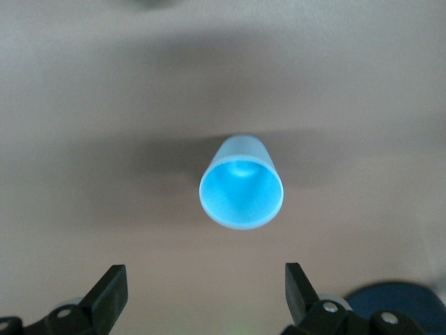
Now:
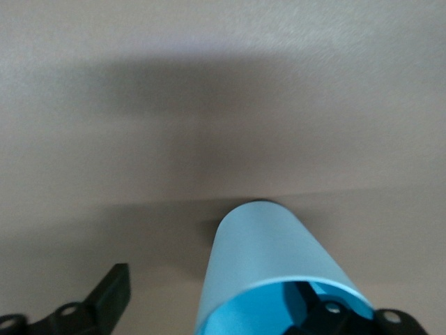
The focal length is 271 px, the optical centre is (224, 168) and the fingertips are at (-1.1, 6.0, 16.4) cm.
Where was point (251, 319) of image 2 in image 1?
[232, 202]
